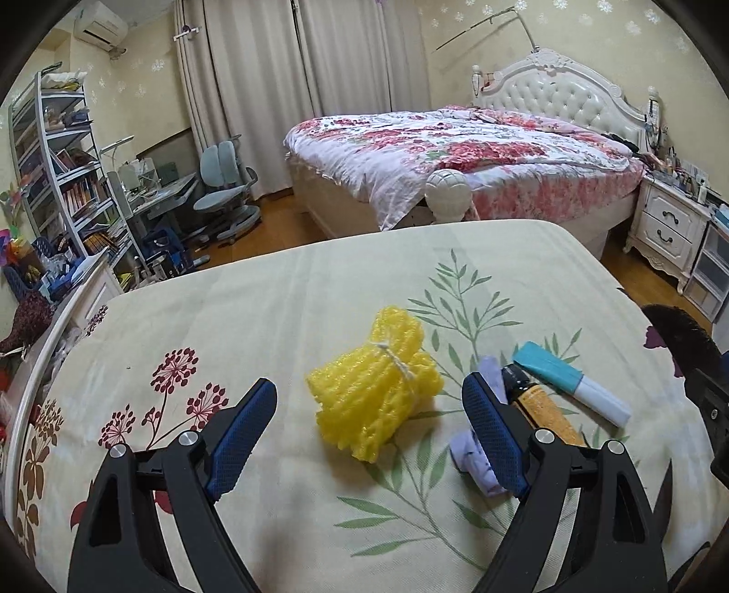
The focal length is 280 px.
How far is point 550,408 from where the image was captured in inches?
4.55

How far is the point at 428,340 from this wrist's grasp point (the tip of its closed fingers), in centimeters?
7.6

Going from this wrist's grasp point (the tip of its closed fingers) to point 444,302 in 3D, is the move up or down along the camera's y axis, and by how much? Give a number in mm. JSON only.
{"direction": "up", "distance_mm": 38}

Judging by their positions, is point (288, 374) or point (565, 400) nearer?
point (565, 400)

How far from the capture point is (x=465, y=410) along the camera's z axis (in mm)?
109

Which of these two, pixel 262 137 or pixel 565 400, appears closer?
pixel 565 400

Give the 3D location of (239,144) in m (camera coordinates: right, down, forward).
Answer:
(-1.159, -1.482, 2.063)

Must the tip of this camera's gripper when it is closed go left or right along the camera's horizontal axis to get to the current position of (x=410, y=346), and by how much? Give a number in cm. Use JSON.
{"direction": "right", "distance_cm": 2.2}

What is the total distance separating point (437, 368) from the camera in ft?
0.566

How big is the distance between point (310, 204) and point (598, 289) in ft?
5.875

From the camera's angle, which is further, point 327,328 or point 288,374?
point 327,328

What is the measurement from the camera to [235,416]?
8.7 cm

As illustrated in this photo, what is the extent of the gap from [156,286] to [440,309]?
39.3 centimetres

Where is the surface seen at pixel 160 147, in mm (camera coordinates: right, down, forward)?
(-1934, -1498, 1768)

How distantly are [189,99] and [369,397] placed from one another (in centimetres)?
281.7

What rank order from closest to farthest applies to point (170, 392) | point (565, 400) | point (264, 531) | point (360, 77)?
point (264, 531), point (565, 400), point (170, 392), point (360, 77)

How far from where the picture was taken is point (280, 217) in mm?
2149

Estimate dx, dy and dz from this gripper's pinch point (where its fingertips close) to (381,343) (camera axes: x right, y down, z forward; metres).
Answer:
(0.008, -0.017, 0.002)

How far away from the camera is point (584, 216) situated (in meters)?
0.785

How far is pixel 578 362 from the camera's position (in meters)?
0.152

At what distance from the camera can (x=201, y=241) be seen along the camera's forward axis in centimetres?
200.7

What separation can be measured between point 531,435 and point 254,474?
144 millimetres

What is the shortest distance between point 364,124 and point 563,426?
72.23 inches

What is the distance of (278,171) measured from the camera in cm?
240.8

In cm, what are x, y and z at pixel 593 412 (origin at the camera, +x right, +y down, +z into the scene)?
(14.2, 6.6, 12.2)

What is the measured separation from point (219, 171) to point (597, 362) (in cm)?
250.5

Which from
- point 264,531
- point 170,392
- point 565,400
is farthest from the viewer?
point 170,392
